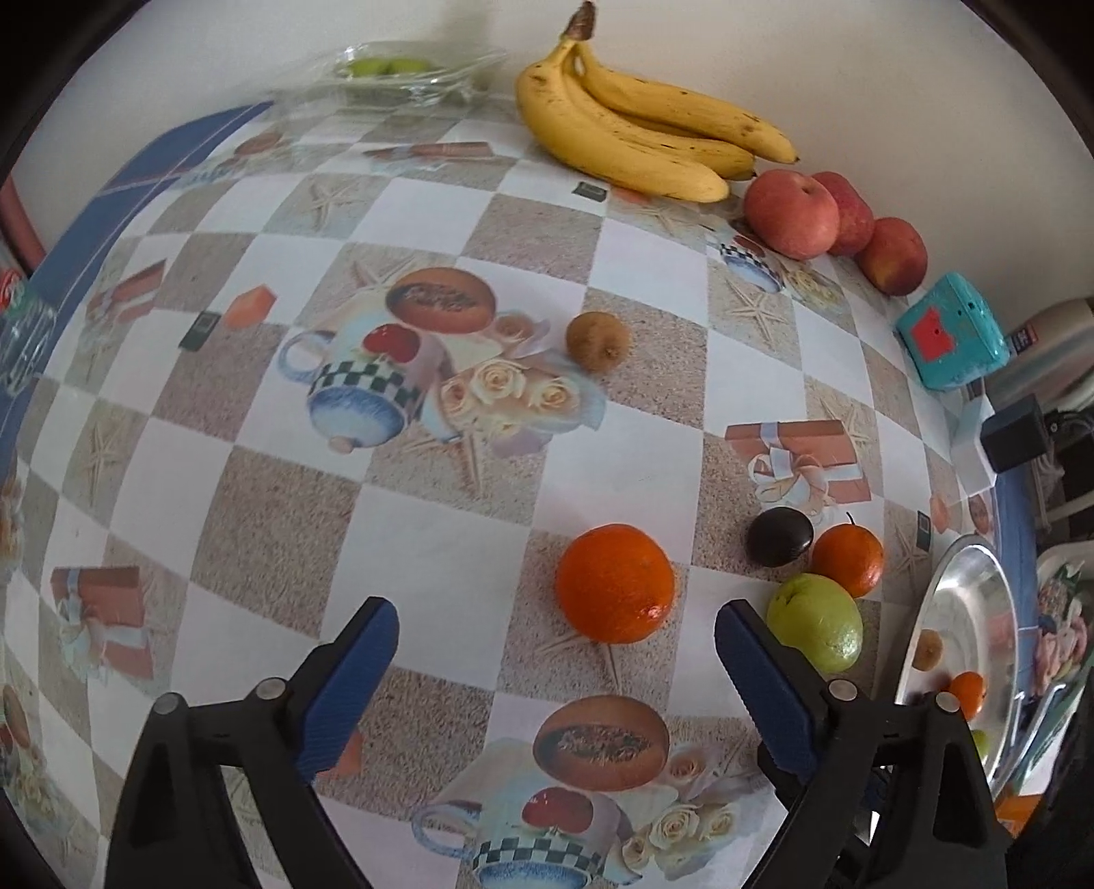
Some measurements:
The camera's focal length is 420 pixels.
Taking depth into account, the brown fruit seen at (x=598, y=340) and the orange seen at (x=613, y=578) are 3.7 inches apart.
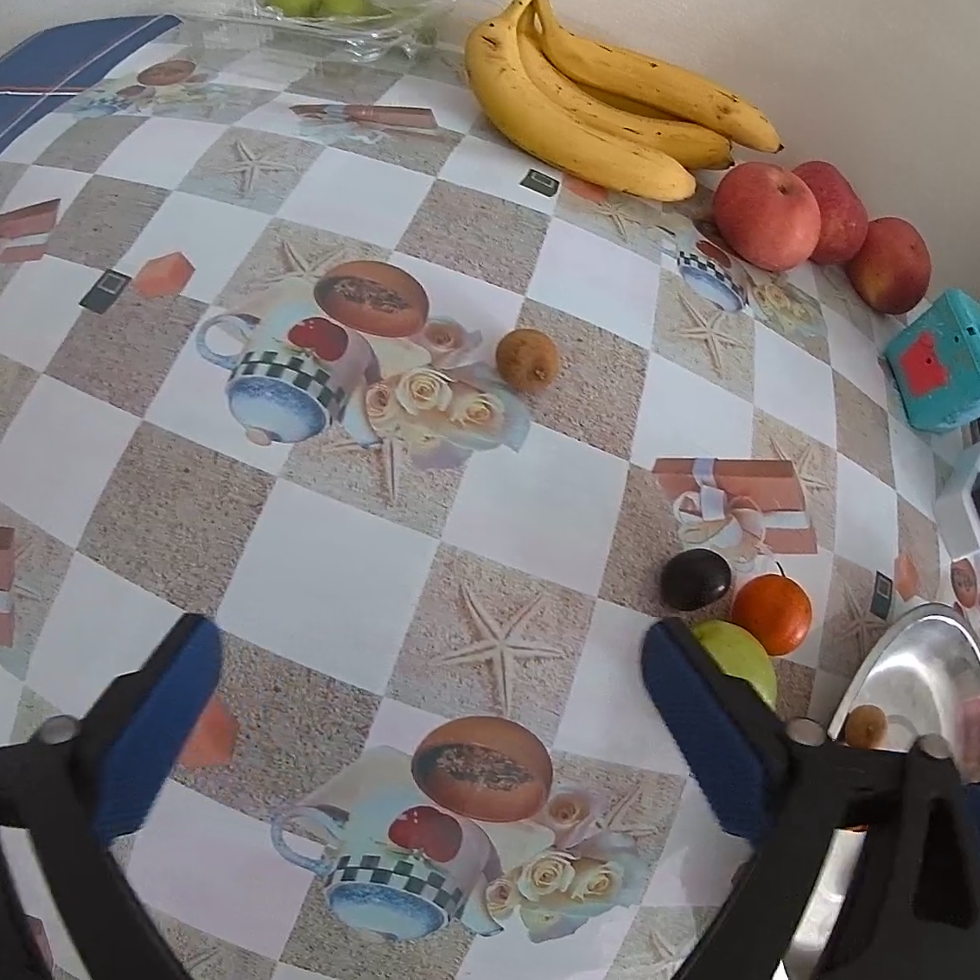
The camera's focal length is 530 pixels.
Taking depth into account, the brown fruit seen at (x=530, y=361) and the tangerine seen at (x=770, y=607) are 5.5 inches apart.
